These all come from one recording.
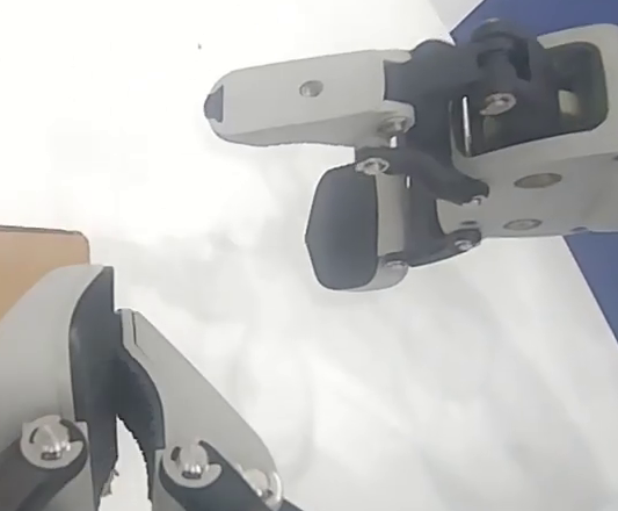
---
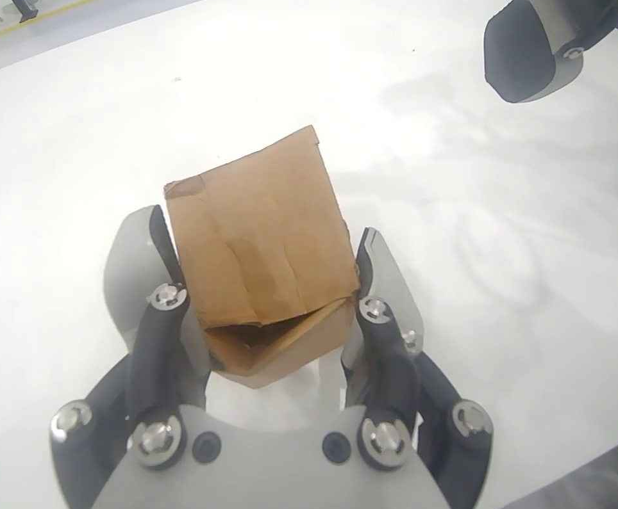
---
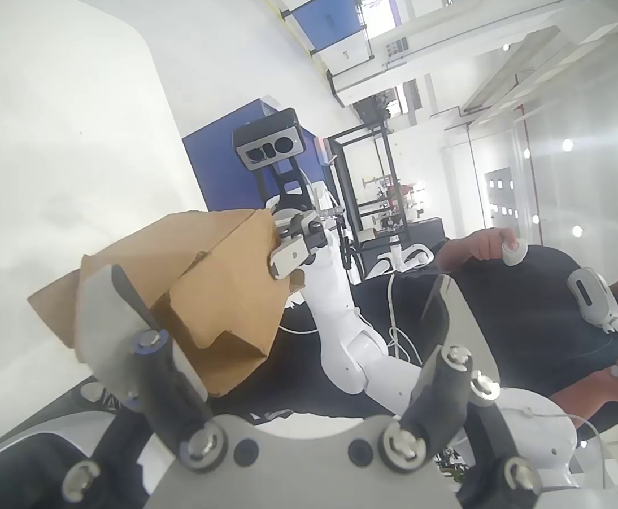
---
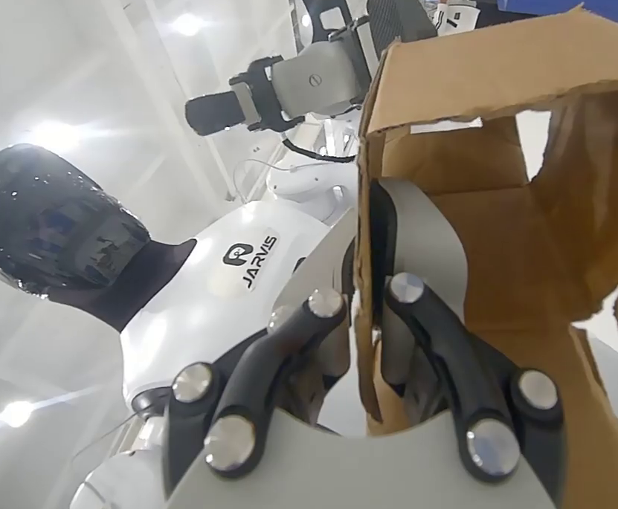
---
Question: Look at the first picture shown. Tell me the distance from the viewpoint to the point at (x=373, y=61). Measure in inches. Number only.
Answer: 6.6

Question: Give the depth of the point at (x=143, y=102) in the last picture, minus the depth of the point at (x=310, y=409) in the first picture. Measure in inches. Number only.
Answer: 137.2

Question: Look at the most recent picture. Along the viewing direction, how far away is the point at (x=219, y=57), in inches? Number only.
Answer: 173.9

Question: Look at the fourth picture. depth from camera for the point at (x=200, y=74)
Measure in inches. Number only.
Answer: 167.7

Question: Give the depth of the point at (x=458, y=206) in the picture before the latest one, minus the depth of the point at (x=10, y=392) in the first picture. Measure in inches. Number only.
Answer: 260.9

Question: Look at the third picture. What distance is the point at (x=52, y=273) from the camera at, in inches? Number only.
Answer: 13.2

